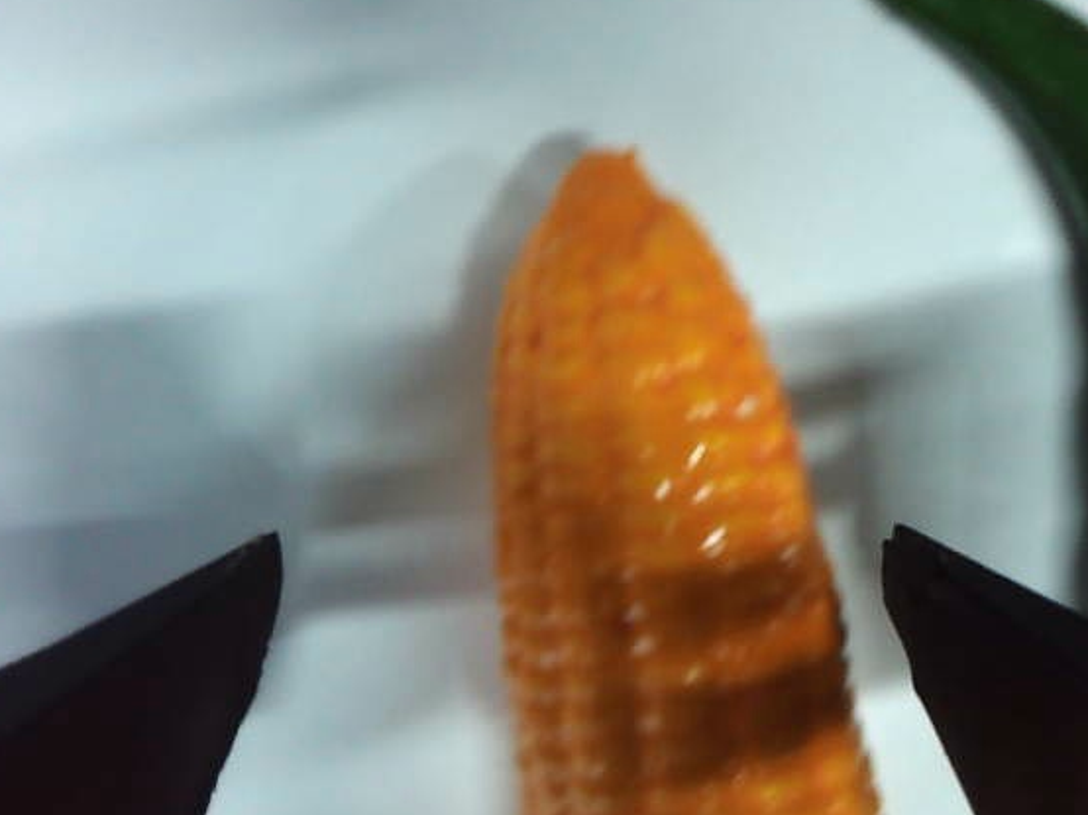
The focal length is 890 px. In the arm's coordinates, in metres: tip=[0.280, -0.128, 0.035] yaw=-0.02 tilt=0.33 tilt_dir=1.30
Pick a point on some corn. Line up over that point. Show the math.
Corn: at (670, 578)
Spot straight below the gripper: (585, 560)
Offset right in the picture ≈ 0.008 m
Offset up in the picture ≈ 0.004 m
Picture right, in the arm's axes = (cos(yaw), sin(yaw)) = (cos(-0.02), sin(-0.02)) = (1.000, -0.020)
Picture up, in the arm's axes = (-sin(yaw), cos(yaw)) = (0.020, 1.000)
Move = offset right × picture right + offset up × picture up = 0.008 × (1.000, -0.020) + 0.004 × (0.020, 1.000) = (0.008, 0.004) m
New position = tip + move = (0.280, -0.128) + (0.008, 0.004) = (0.288, -0.124) m
Distance to move = √(0.008² + 0.004²) = 0.009 m
Lined up before the move (within 0.02 m)? 0.009 < 0.02, so yes
